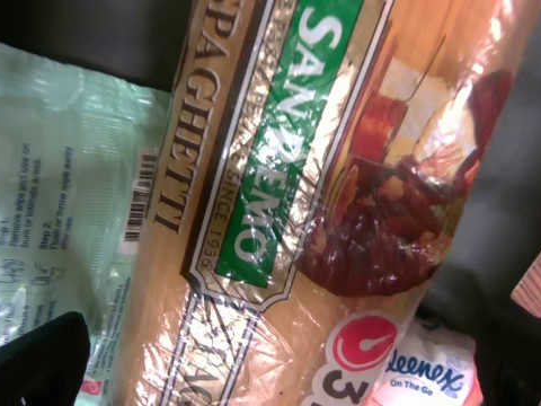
From the camera's view, the space between the Kleenex tissue pack @ (427, 367) and the San Remo spaghetti pack @ (298, 192) lies on which side of the San Remo spaghetti pack @ (298, 192), left or right?
Right
From the camera's view, which way should the gripper move to reach the Kleenex tissue pack @ (427, 367): right or left?
Right
Would a line sliding down from the top of the photo reach the San Remo spaghetti pack @ (298, 192) before the Kleenex tissue pack @ (427, 367)?
Yes
Suppose the San Remo spaghetti pack @ (298, 192) and the pale green plastic packet @ (16, 192) switched positions. On which side of the San Remo spaghetti pack @ (298, 192) would the pale green plastic packet @ (16, 192) then be, left or right?
Right
Which half of the photo would you search to find the pale green plastic packet @ (16, 192), right or left?
Left
Suppose the image is a map with north at the top. Is the Kleenex tissue pack @ (427, 367) north of the pale green plastic packet @ (16, 192)?
No
